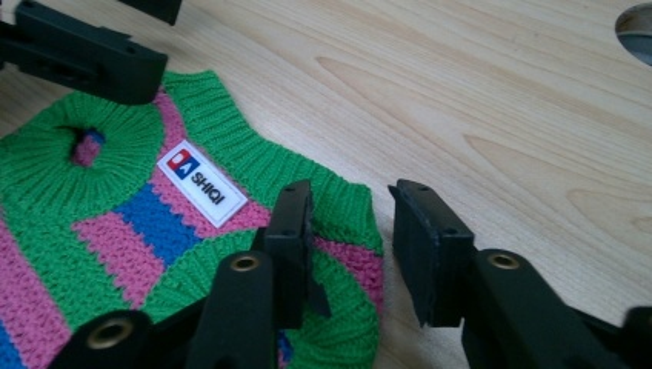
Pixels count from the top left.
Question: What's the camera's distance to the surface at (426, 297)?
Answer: 0.07 m

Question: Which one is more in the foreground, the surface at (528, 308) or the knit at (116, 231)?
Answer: The surface at (528, 308)

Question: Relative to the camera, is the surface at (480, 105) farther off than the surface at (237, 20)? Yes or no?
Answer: No

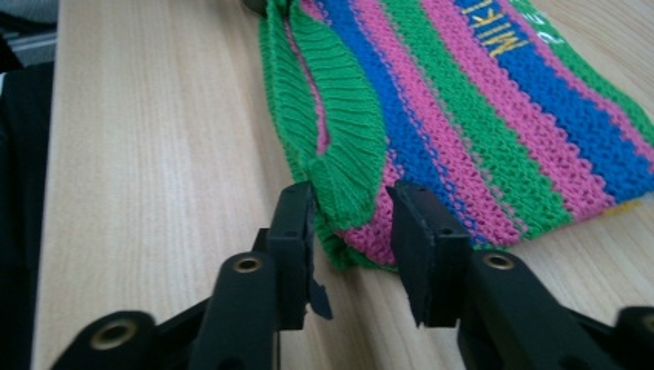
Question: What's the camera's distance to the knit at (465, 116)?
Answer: 0.12 m

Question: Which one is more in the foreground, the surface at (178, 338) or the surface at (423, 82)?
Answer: The surface at (178, 338)

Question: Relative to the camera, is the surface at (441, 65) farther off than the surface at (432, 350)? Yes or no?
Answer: Yes

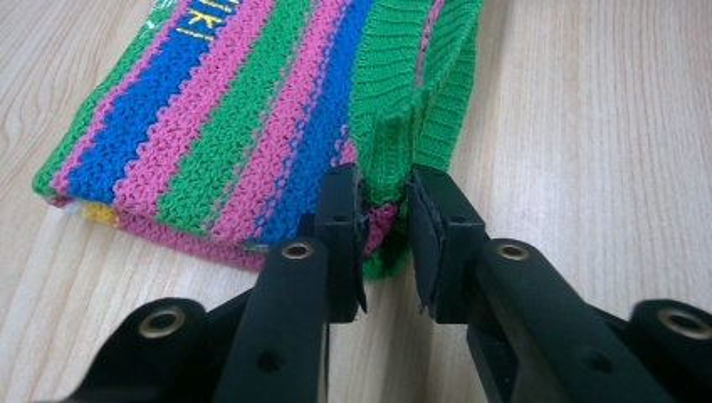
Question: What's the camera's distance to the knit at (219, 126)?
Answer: 0.13 m

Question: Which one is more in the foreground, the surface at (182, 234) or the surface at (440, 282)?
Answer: The surface at (440, 282)

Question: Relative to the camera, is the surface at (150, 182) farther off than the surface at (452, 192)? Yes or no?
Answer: Yes

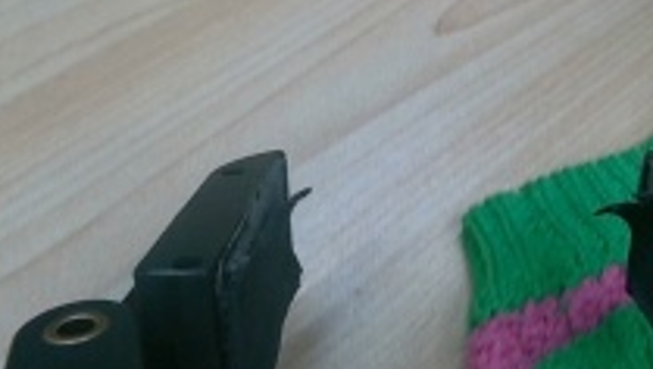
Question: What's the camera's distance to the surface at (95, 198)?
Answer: 0.13 m

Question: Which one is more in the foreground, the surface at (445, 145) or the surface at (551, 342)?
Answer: The surface at (551, 342)

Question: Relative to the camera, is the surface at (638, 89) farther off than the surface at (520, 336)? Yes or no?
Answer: Yes

